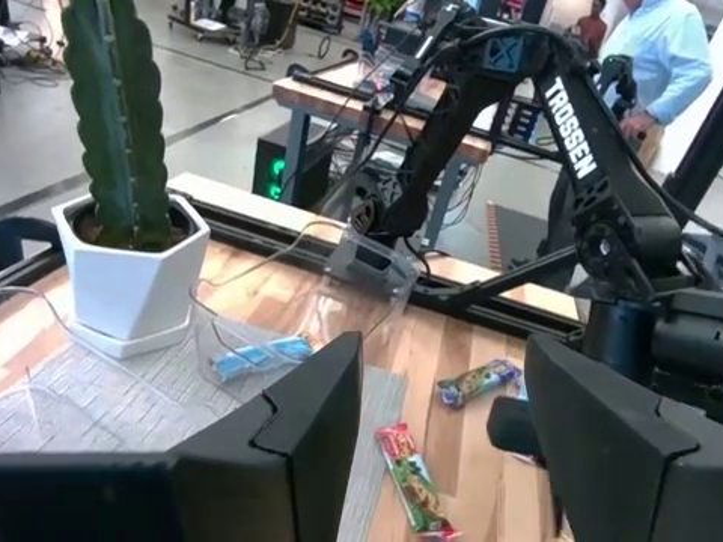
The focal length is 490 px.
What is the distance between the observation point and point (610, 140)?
0.395m

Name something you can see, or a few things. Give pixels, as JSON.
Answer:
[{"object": "person", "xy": [661, 60]}]

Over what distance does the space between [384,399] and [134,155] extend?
365 millimetres

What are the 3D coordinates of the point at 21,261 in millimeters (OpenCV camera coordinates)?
(-409, -12, 628)

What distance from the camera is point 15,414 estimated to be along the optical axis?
0.471m

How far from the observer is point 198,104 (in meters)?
3.959

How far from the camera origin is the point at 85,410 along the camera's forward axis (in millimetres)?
489

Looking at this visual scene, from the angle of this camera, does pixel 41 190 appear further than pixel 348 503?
Yes

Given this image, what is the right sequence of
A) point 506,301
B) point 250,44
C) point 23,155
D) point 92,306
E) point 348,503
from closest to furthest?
point 348,503
point 92,306
point 506,301
point 23,155
point 250,44

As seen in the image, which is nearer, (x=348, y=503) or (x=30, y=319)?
(x=348, y=503)

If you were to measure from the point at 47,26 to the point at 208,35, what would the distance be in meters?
1.792

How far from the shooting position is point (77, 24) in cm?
39.4

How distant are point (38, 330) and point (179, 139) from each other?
3.024 metres

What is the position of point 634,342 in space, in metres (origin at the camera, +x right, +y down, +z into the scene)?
(0.212, 0.056, 0.357)

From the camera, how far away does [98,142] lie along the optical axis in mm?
453

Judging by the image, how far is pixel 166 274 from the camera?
19.96 inches

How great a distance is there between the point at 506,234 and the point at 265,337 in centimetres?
272.8

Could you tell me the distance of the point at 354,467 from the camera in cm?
49.1
